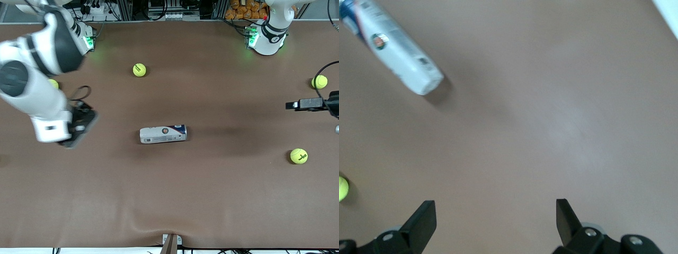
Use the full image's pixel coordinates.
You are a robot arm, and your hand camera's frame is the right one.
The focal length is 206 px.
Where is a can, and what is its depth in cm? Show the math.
Pixel: (397, 50)
Edge pixels: (376, 56), (402, 29)
Size in the image = √((402 − 376)² + (56 − 29)²) = 37 px
True size ≈ 7.2 cm
Distance from the camera = focal length × true size ÷ size in the image = 206 × 7.2 ÷ 37 = 40.1 cm
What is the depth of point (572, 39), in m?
0.442
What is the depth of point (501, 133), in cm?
49.0
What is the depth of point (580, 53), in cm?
44.7
